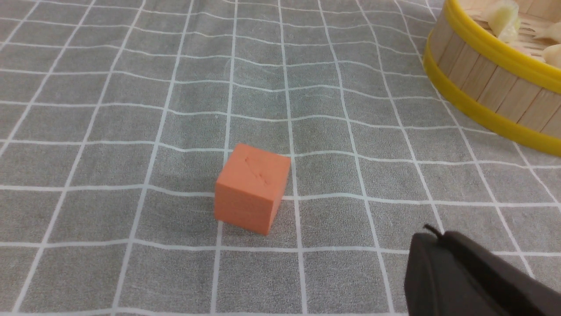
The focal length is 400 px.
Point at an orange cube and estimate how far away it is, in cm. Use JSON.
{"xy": [252, 180], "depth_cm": 21.5}
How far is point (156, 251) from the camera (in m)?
0.217
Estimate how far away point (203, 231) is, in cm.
23.0
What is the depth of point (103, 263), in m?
0.209
